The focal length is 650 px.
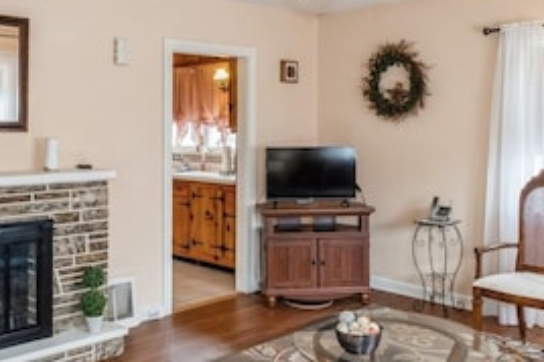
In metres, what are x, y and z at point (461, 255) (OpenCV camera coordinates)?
(1.54, 0.58, 5.45)

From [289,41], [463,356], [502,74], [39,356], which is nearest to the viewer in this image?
[463,356]

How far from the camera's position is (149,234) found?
5.05 meters

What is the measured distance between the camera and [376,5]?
5.71 m

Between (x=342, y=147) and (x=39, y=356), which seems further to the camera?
(x=342, y=147)

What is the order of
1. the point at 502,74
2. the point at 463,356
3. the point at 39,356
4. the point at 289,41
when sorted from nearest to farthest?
the point at 463,356
the point at 39,356
the point at 502,74
the point at 289,41

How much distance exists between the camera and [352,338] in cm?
307

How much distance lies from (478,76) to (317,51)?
5.62ft

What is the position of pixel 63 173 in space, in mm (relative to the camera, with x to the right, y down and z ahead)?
(-1339, -55, 4119)

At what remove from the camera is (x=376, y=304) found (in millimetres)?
5533

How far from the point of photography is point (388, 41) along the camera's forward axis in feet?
18.7

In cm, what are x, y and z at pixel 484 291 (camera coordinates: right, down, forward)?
(136, 69, 431)

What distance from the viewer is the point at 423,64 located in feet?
18.0

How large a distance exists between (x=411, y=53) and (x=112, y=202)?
2794mm

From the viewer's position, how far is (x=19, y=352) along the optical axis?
12.7 ft

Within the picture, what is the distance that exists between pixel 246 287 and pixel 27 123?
2557 millimetres

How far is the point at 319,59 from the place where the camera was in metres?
6.33

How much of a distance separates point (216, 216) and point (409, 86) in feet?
7.70

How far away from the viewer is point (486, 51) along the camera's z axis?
5.11 meters

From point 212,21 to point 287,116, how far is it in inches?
48.8

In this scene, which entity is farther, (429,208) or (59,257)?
(429,208)

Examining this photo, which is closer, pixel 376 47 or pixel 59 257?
pixel 59 257

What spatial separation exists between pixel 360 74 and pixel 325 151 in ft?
2.86
